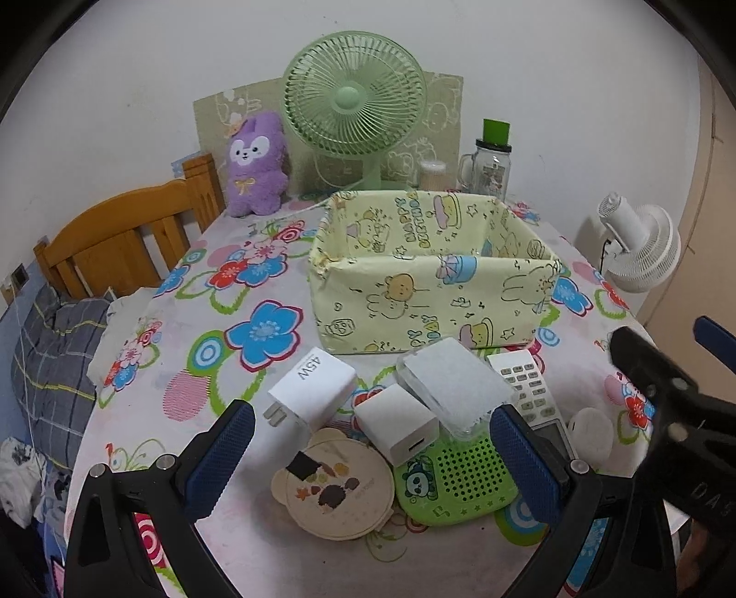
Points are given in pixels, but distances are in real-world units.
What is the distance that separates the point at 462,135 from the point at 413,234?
1.320ft

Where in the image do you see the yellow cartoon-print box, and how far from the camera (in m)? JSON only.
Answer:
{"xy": [434, 272], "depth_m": 0.187}

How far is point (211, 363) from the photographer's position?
0.822ft

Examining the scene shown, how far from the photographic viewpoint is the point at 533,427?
0.175m

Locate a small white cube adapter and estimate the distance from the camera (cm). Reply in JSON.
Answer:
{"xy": [397, 422], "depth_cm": 17.3}

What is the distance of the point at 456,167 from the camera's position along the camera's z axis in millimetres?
570

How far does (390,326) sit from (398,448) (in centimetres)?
9.9

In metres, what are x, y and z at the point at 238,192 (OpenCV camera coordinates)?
(-0.264, -0.259, 0.478)

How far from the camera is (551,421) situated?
17.5cm

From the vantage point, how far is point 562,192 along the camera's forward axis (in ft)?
1.963

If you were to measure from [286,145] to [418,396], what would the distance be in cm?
53.9

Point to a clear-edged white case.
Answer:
[456, 386]

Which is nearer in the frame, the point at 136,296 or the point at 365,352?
the point at 365,352

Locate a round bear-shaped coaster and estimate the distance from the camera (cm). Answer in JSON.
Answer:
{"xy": [333, 485], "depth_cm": 16.3}

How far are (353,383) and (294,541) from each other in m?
0.128

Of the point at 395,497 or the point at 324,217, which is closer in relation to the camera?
the point at 395,497

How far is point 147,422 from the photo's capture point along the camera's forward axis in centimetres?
19.7

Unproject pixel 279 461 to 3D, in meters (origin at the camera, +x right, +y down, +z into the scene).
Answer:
(-0.067, 0.103, 0.184)

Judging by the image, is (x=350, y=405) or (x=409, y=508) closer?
(x=409, y=508)

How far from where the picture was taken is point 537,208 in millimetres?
637

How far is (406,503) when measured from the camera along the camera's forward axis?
0.154 metres
